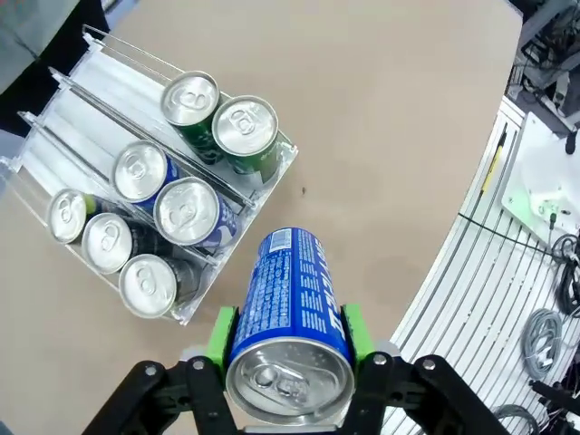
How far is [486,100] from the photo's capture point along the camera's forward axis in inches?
16.42

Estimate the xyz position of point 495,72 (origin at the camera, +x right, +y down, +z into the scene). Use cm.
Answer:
(33.5, -24.2, 42.5)

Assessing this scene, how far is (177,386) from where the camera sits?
0.097 meters

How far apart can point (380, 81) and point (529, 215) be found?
0.410 metres

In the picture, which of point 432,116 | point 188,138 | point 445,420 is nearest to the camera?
point 445,420

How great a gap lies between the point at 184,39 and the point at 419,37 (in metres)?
0.354

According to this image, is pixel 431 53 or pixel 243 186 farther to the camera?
pixel 431 53

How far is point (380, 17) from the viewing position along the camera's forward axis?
16.75 inches

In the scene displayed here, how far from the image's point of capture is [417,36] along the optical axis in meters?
0.425

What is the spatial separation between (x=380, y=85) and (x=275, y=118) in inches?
9.11

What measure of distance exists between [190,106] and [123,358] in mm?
320

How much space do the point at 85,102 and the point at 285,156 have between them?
30.8 centimetres

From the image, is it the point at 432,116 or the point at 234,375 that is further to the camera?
the point at 432,116

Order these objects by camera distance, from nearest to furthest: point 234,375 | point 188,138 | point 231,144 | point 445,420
point 445,420, point 234,375, point 231,144, point 188,138

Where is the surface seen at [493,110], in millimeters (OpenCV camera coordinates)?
(310, -169, 416)

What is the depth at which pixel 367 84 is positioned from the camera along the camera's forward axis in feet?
1.341

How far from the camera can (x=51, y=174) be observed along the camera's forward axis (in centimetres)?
37.1

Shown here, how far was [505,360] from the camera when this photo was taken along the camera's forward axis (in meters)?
0.502

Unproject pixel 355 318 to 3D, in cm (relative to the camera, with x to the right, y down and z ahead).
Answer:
(2.7, 4.2, 13.2)

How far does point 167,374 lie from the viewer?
0.100 meters

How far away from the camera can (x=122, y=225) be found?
0.251m

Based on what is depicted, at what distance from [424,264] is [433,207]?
0.240 ft

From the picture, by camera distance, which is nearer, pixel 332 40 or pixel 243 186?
pixel 243 186
